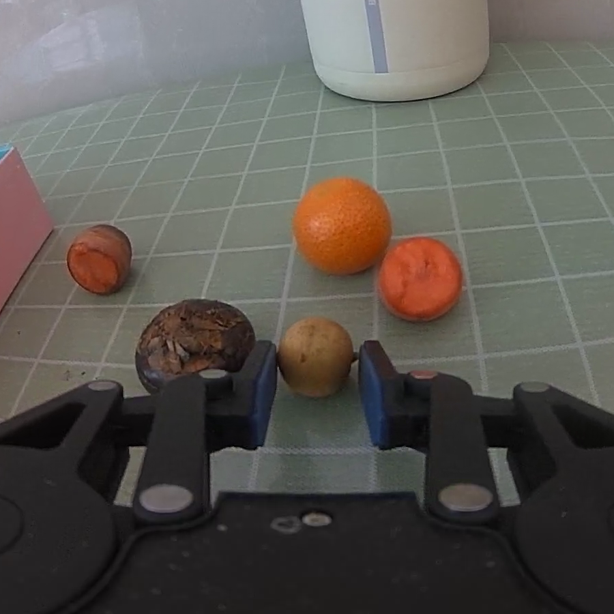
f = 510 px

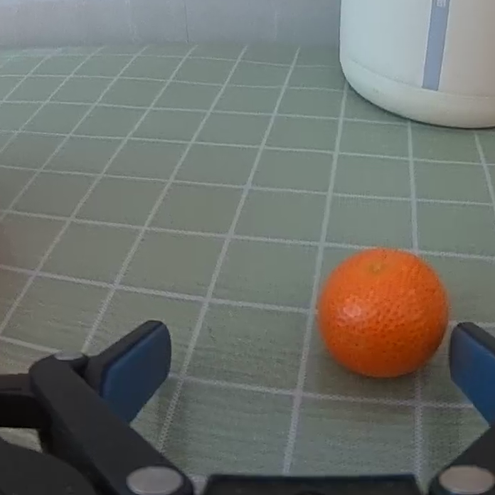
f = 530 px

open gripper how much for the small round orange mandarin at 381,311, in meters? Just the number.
0.039
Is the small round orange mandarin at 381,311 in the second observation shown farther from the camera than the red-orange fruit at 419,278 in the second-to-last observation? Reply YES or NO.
NO.
